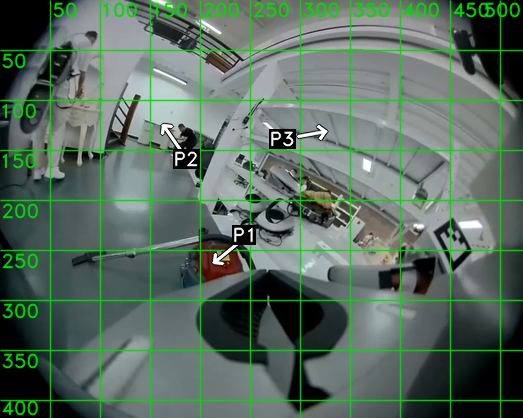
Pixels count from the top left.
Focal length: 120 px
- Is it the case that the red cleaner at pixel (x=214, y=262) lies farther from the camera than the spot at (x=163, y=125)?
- nope
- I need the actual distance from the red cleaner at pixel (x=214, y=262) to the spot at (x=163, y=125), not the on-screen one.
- approx. 16.0 feet
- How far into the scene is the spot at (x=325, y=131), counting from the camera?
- approx. 3.7 feet
